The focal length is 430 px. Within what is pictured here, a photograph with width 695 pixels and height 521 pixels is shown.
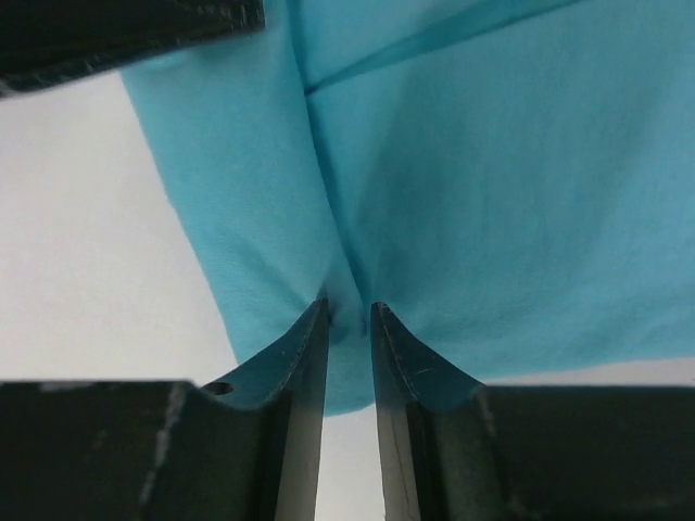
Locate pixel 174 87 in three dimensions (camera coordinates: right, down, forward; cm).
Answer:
(-6.3, -6.0, 15.1)

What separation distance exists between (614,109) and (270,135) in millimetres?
110

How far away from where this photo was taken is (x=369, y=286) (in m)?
0.17

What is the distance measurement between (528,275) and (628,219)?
3.5 cm

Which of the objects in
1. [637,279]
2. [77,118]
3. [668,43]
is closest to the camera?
[668,43]

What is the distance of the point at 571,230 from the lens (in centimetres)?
14.2

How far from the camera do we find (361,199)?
156 mm

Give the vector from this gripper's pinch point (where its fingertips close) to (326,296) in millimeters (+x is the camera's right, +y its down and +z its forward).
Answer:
(-9, -2, 17)

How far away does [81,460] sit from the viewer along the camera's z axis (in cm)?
3.1

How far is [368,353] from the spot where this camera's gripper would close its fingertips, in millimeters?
34

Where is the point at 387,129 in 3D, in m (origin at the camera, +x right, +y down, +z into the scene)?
(0.012, -0.044, 0.147)

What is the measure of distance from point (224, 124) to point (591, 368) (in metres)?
0.16

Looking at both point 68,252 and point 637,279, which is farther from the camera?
point 68,252

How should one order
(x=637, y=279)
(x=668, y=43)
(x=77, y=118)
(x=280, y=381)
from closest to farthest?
(x=280, y=381) < (x=668, y=43) < (x=637, y=279) < (x=77, y=118)

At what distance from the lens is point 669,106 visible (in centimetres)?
12.3

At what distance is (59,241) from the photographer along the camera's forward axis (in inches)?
7.58

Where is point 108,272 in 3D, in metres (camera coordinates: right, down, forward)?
(-0.111, 0.007, 0.191)

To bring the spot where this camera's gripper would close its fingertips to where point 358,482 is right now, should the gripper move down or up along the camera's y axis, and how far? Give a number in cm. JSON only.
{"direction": "down", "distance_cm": 8.7}

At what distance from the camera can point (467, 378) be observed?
83 mm

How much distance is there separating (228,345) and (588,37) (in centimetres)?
17.3

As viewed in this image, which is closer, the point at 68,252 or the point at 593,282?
the point at 593,282

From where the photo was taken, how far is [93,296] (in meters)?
0.20

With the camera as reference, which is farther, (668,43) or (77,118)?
(77,118)

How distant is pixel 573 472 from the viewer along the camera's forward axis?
3.0cm

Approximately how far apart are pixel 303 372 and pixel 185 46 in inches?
3.73

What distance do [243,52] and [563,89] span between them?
10.2 cm

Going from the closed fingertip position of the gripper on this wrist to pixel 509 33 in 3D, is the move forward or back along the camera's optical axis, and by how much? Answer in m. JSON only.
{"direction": "back", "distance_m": 0.022}
